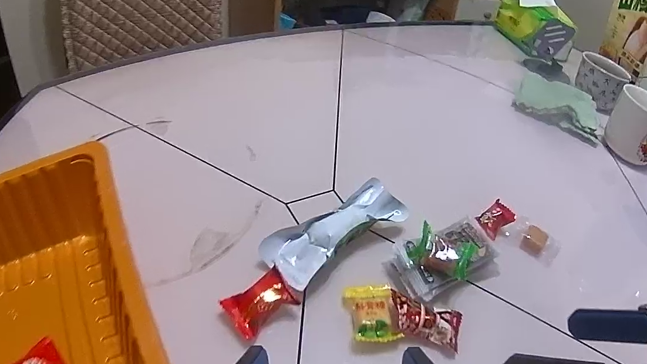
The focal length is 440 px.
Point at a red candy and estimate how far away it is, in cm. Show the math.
Position in the image: (260, 308)
Opposite edges: (232, 324), (285, 282)
Apparent span = √((285 - 232)² + (324 - 282)²) = 68 px
True span ≈ 4.4 cm
Distance from the camera = focal length · true span / apparent span = 440 · 4.4 / 68 = 28.5 cm
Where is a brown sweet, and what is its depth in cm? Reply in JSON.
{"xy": [533, 236], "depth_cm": 35.0}
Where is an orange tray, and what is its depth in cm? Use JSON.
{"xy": [113, 242], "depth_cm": 22.9}
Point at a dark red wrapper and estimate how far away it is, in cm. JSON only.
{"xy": [427, 322], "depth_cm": 27.9}
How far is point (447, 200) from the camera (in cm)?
38.6
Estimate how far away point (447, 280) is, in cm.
30.2
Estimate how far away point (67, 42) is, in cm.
87.1
